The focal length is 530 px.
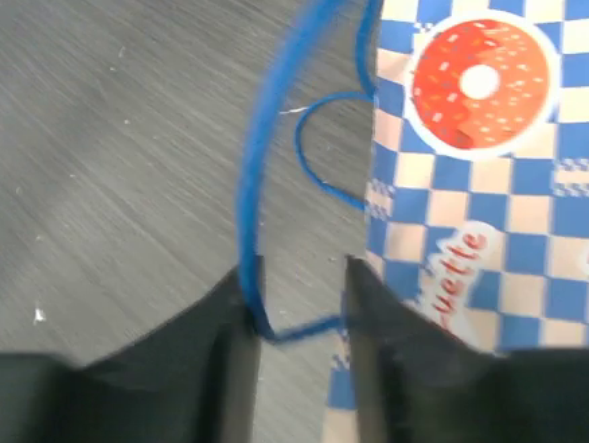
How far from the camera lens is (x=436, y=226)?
16.7 centimetres

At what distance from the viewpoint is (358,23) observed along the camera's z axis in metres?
0.374

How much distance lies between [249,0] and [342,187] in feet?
0.576

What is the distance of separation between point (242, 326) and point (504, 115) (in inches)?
4.27

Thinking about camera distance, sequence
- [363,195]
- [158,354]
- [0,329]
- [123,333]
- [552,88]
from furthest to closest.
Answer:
1. [0,329]
2. [123,333]
3. [363,195]
4. [552,88]
5. [158,354]

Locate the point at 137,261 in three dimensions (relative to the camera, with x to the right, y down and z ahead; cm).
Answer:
(-12.7, 3.3, 43.5)

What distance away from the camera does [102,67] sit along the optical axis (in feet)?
1.569

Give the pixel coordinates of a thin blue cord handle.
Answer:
(252, 174)

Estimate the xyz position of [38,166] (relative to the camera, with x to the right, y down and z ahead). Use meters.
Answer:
(-0.240, -0.052, 0.499)

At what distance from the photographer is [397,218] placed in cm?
17.2

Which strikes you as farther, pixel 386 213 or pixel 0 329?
pixel 0 329

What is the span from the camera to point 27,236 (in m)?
0.494

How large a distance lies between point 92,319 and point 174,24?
0.258 m

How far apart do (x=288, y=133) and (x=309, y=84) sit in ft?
0.130

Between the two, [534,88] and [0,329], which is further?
[0,329]

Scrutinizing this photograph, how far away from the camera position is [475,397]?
4.4 centimetres

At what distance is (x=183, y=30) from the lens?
443 millimetres

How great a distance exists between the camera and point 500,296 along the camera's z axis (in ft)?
0.526
